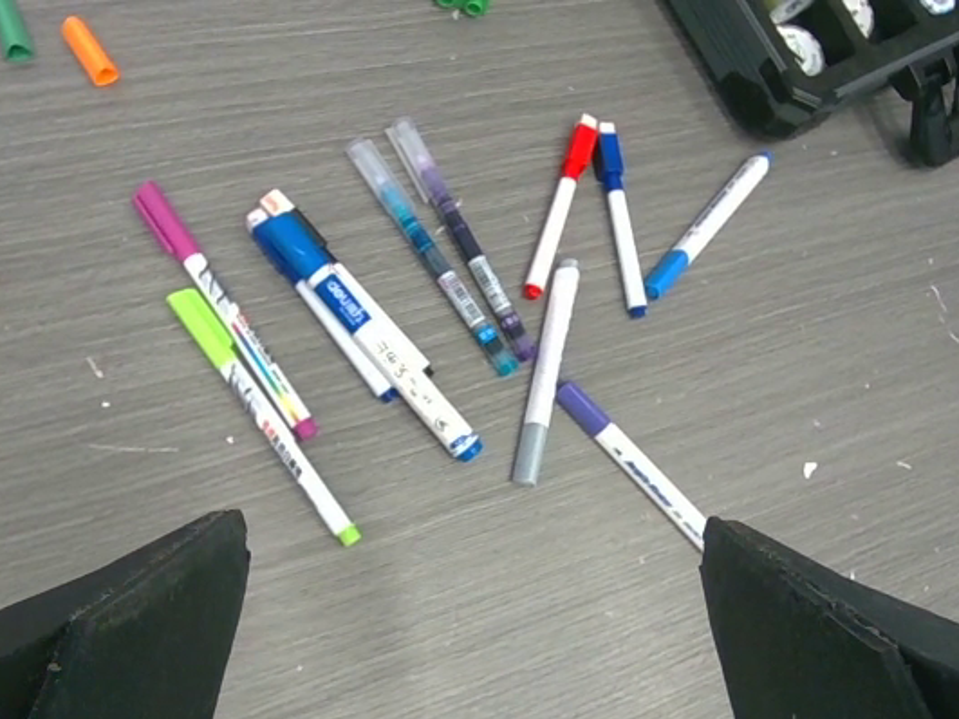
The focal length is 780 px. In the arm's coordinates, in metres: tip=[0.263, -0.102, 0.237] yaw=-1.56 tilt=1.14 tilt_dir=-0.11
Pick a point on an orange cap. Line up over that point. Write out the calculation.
Orange cap: pixel (89, 53)
Going straight down, the gripper lands at: (357, 594)
Offset right in the picture ≈ -0.139 m
Offset up in the picture ≈ 0.248 m
Picture right, in the arm's axes = (cos(yaw), sin(yaw)) = (cos(-1.56), sin(-1.56)) = (0.011, -1.000)
Picture up, in the arm's axes = (-sin(yaw), cos(yaw)) = (1.000, 0.011)
Move = offset right × picture right + offset up × picture up = -0.139 × (0.011, -1.000) + 0.248 × (1.000, 0.011) = (0.246, 0.142) m
Goal = tip + move = (0.263, -0.102) + (0.246, 0.142) = (0.509, 0.040) m
Length of the move = √(0.246² + 0.142²) = 0.284 m
Lined up before moving (within 0.02 m)? 0.284 ≥ 0.02, so no
